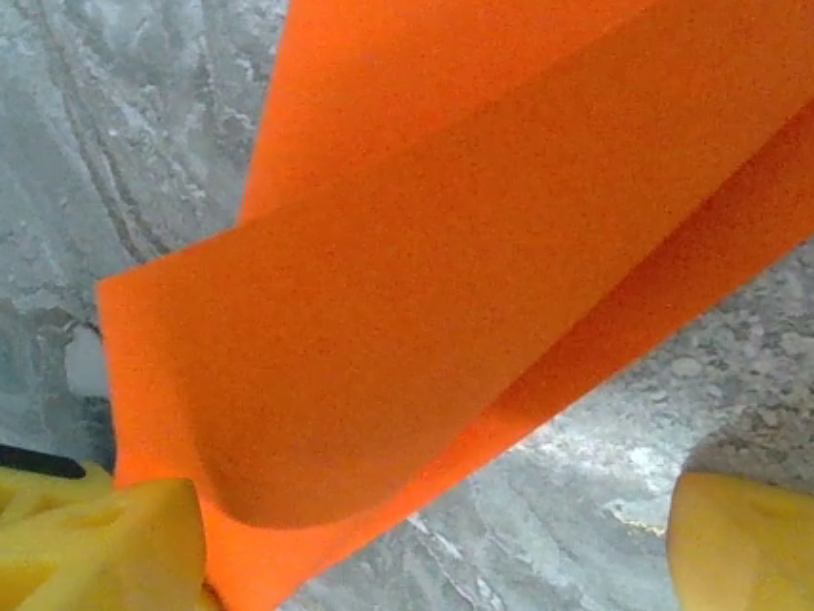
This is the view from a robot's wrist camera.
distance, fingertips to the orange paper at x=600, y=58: 60mm
